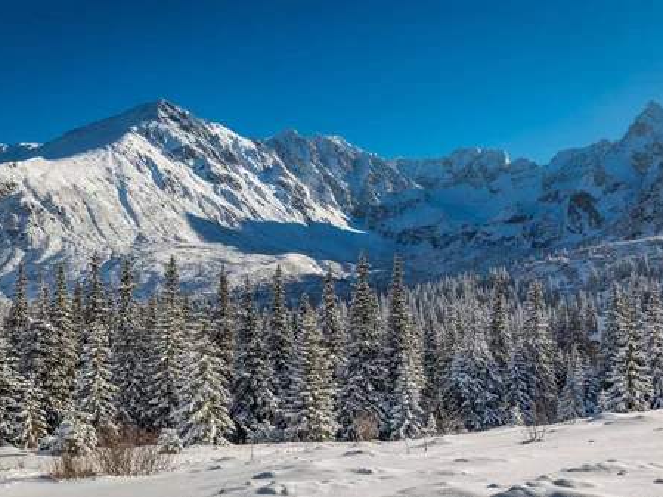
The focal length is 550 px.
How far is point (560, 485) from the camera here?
6753mm

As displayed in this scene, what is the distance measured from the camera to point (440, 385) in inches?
2155

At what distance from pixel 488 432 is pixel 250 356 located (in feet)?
95.5

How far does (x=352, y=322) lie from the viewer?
150 feet

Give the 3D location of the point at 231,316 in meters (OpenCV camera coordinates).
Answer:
(-8.88, 6.05, 48.76)

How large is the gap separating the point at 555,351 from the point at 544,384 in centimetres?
1239

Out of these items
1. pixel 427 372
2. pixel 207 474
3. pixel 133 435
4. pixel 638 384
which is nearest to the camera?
pixel 207 474

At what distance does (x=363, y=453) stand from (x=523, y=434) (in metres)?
4.16

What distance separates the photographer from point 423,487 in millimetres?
7624

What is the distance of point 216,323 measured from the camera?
154 ft

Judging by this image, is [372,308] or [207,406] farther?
[372,308]

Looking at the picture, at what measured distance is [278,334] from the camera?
46255 mm

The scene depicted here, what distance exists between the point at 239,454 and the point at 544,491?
1338cm

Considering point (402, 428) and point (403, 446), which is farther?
point (402, 428)

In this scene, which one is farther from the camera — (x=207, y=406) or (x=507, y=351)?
(x=507, y=351)

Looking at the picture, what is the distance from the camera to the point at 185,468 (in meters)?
13.4

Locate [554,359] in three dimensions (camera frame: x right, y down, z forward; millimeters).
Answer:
(25636, 12771, 62740)

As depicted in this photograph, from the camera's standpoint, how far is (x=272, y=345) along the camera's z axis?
151 ft

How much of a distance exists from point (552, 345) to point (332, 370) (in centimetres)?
2889

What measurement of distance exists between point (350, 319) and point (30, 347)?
24.6 meters

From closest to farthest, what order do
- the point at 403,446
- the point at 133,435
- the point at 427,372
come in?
the point at 403,446 → the point at 133,435 → the point at 427,372

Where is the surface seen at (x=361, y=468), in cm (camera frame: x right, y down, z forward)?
(53, 396, 986)

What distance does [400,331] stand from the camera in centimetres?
4401
